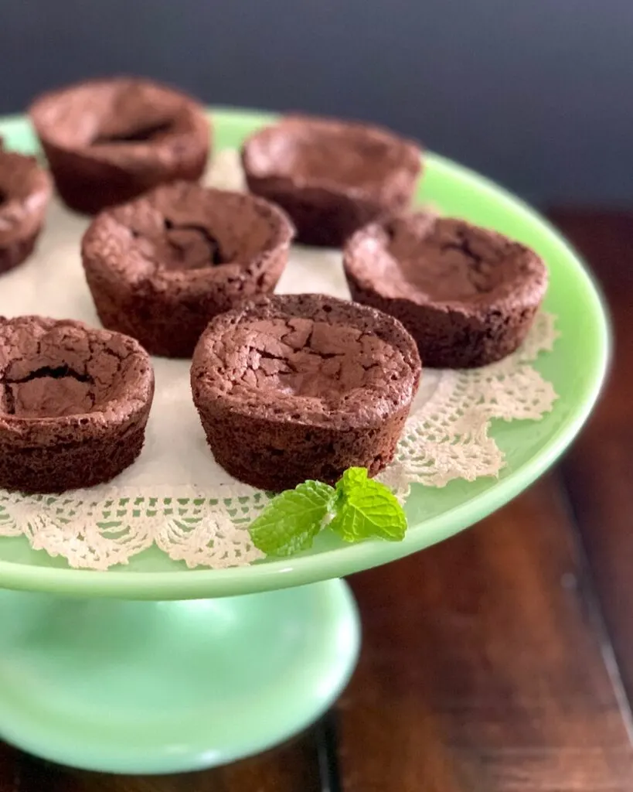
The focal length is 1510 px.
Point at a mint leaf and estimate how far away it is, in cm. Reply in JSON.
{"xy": [293, 519], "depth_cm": 42.1}
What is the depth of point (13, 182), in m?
0.571
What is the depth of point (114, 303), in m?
0.517
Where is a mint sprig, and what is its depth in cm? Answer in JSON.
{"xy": [331, 510], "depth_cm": 42.7}
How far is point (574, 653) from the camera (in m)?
0.548
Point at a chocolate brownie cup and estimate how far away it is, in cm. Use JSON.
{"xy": [304, 388], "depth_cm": 47.2}
